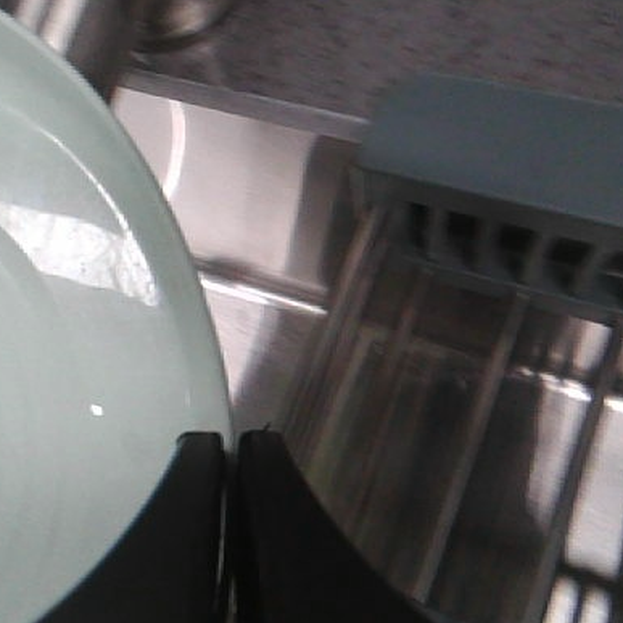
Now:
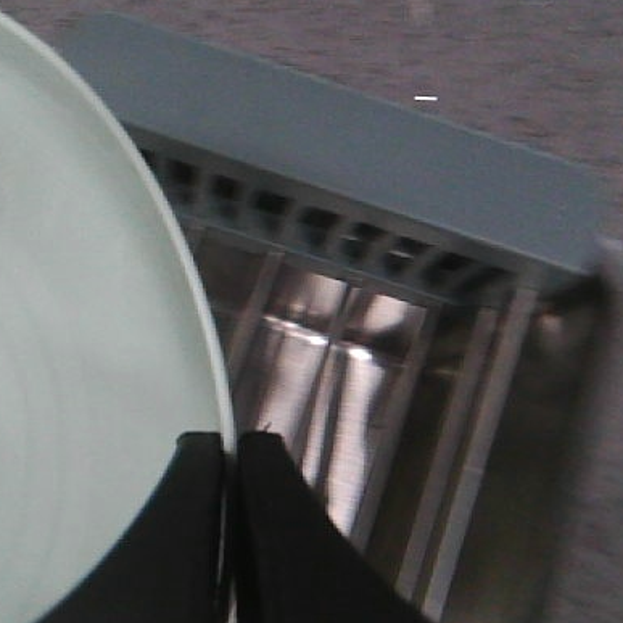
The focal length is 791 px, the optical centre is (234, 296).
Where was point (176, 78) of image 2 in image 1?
[509, 137]
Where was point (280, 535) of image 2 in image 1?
on the gripper
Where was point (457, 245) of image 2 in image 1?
out of view
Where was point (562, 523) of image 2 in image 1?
out of view
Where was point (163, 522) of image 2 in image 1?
on the gripper
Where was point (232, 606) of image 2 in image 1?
on the gripper
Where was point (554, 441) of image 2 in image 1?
out of view
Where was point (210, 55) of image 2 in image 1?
[549, 108]
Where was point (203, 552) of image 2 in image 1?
on the gripper
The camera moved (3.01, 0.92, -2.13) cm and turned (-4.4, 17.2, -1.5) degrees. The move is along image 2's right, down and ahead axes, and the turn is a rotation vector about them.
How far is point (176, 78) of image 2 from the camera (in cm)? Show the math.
Match in image 1: (509, 137)
Lens distortion: small
Without the rotation = (509, 137) rotated by (4.4, -17.2, 1.5) degrees = (268, 87)
Parallax in x = 268 - 176 = 92 px
Pixels from centre = 268 - 234 = 34 px
Depth = (focal length * move right - pixels from centre * move ahead) / parallax = (791 * 3.01 - 34 * (-2.13)) / 92 = (2380.91 - (-72.42)) / 92 = 2453.33 / 92 = 26.7 cm
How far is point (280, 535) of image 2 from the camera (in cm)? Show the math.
Match in image 1: it moves with the camera, so can't triangulate
Depth: about 8.6 cm
